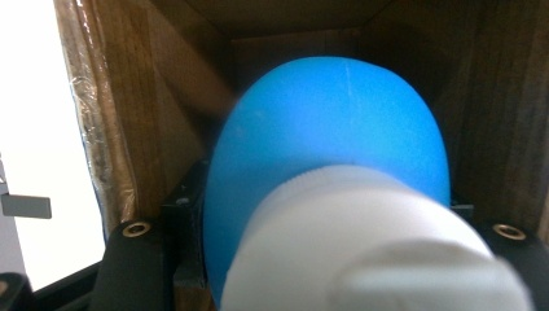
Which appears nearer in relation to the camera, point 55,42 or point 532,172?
point 532,172

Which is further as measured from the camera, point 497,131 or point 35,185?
point 35,185

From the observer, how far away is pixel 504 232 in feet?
0.203

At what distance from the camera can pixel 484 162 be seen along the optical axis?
0.247 feet

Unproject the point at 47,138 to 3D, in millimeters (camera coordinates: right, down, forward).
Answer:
(-192, -15, 235)

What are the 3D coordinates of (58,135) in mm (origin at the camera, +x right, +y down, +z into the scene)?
(-181, -17, 235)

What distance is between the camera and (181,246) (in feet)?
0.233

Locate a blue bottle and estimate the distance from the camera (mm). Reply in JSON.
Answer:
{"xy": [337, 148], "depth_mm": 63}

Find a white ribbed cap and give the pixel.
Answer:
(368, 239)

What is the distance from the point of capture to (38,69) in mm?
224

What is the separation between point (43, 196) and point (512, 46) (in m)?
0.323

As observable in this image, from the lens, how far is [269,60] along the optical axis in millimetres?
202

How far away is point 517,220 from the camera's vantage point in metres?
0.062

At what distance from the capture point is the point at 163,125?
0.258ft

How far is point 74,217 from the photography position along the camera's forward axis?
0.250 meters

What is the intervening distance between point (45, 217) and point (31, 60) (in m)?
0.135

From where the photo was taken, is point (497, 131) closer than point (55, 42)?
Yes

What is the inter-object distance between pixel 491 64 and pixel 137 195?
95 millimetres

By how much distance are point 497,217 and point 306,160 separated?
0.049 meters
